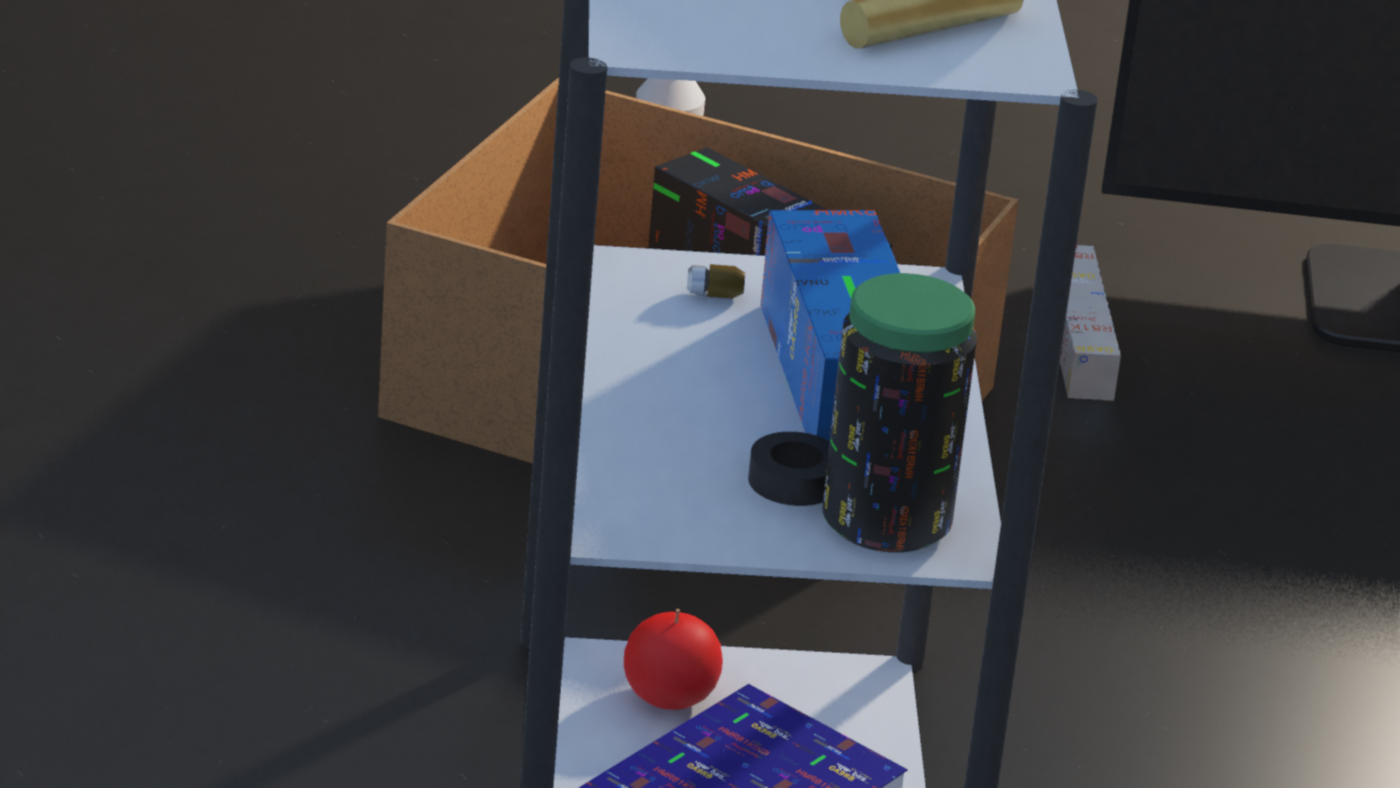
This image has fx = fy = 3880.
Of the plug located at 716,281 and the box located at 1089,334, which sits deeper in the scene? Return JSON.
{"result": "box"}
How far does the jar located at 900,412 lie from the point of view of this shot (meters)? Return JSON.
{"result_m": 2.23}
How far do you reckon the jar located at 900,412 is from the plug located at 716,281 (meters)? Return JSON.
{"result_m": 0.33}
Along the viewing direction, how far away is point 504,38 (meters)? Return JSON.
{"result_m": 3.62}
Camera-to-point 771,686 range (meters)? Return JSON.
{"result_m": 2.72}
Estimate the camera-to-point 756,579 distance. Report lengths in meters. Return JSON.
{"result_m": 2.85}
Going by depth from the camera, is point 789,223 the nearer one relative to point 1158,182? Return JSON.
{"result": true}
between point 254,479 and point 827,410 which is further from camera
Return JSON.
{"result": "point 254,479"}
